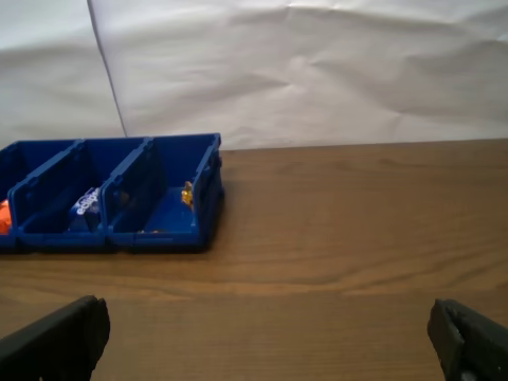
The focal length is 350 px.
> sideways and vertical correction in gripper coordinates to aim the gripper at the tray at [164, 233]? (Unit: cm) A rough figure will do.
11cm left, 13cm down
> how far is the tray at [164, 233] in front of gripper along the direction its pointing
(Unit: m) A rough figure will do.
~0.22m
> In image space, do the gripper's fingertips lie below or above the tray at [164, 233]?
below
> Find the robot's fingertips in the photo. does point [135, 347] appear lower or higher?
lower
